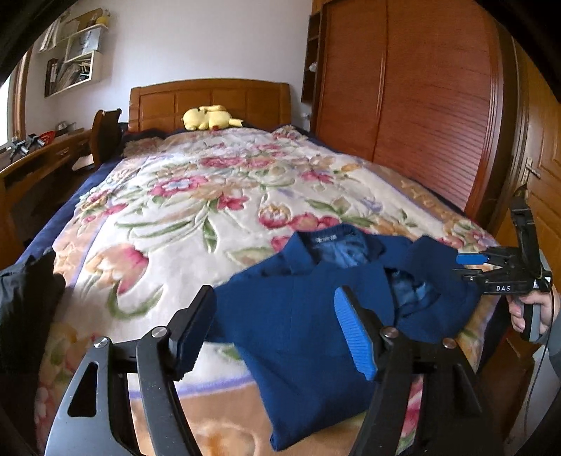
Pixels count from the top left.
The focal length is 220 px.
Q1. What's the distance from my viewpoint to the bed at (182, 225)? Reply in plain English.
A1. The distance from the camera to the bed at (182, 225) is 0.46m.

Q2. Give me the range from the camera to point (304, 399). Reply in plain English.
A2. Measured from the camera, point (304, 399) is 0.16m away.

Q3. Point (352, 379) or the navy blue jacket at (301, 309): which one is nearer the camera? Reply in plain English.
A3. Between point (352, 379) and the navy blue jacket at (301, 309), the one more in the foreground is point (352, 379).

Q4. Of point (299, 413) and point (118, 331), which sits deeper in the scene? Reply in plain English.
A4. Measured from the camera, the farther of point (299, 413) and point (118, 331) is point (118, 331).

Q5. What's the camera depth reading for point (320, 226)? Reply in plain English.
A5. The z-distance from the camera to point (320, 226) is 0.50m.

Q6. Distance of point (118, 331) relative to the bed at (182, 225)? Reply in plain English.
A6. The distance from the bed at (182, 225) to point (118, 331) is 0.29m.

